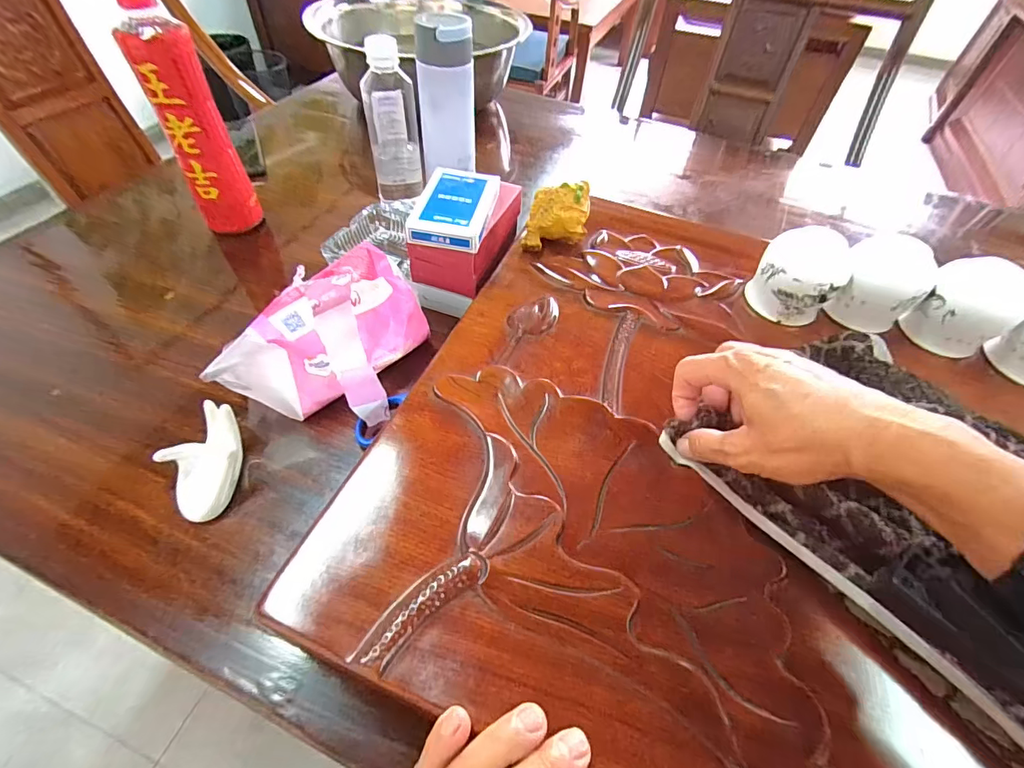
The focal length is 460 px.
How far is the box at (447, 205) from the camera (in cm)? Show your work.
Opposite edges: (415, 203), (490, 216)
Real size ≈ 7.1 cm
Apparent size = √((490 − 415)² + (216 − 203)²) = 76 px
Distance from the camera = focal length × real size ÷ apparent size = 460 × 7.1 ÷ 76 = 43.0 cm
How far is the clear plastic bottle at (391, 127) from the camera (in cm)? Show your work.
Opposite edges: (377, 34), (402, 199)
Real size ≈ 19.5 cm
Apparent size = √((402 − 377)² + (199 − 34)²) = 167 px
Distance from the camera = focal length × real size ÷ apparent size = 460 × 19.5 ÷ 167 = 53.7 cm
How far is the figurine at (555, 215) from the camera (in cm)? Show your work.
Opposite edges: (569, 182), (570, 244)
Real size ≈ 6.0 cm
Apparent size = √((570 − 569)² + (244 − 182)²) = 62 px
Distance from the camera = focal length × real size ÷ apparent size = 460 × 6.0 ÷ 62 = 44.5 cm
